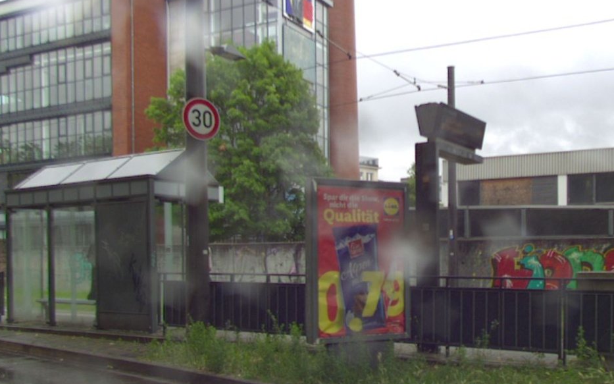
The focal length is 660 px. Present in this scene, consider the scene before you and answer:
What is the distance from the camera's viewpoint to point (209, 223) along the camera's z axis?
31.8 m

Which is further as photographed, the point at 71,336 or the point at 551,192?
the point at 551,192

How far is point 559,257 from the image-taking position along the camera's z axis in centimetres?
1639

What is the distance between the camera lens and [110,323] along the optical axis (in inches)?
456

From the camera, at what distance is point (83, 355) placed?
10.1 metres

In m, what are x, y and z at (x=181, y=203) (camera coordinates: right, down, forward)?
(-2.16, 0.22, 11.65)

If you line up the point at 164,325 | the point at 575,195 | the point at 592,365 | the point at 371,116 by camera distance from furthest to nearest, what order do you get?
the point at 575,195 → the point at 164,325 → the point at 371,116 → the point at 592,365

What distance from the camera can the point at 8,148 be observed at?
4508cm

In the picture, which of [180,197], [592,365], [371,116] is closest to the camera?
[592,365]

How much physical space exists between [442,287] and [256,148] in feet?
94.7

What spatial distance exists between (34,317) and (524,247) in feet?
38.5

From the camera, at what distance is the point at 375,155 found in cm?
781

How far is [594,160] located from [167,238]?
16537mm

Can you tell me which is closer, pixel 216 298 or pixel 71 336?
pixel 216 298

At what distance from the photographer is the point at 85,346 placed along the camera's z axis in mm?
10829

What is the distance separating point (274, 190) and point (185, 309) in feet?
90.1

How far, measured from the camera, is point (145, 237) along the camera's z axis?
36.3 feet

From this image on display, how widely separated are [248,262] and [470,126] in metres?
13.9

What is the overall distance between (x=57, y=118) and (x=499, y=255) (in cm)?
3298

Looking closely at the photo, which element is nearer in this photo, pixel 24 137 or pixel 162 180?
pixel 162 180

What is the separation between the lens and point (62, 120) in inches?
1675

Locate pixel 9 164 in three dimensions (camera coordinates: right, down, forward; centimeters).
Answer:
(-1918, -160, 4483)

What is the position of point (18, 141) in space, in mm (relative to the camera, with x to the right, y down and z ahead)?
(-18412, -3007, 44538)
